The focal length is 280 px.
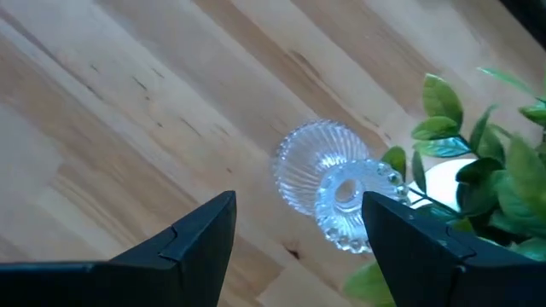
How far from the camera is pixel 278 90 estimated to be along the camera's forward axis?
0.192 metres

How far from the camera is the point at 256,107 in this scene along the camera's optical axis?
193 millimetres

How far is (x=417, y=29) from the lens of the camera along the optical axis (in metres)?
0.192

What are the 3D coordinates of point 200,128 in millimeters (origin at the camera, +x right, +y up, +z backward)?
(-54, 17, -193)

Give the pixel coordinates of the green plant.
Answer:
(478, 162)

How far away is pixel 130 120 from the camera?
190 millimetres

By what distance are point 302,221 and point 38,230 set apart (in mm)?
189

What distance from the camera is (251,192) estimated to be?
0.658 feet

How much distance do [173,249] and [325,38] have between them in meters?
0.171

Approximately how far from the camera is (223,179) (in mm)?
198

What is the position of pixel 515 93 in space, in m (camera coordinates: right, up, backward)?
(0.174, 0.044, -0.201)

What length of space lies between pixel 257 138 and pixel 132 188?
0.312ft

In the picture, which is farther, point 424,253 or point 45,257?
point 45,257

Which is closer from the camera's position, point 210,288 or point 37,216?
point 210,288

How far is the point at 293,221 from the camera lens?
205mm

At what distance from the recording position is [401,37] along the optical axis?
7.55 inches

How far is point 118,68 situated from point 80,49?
0.087 ft

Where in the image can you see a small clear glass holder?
(334, 188)
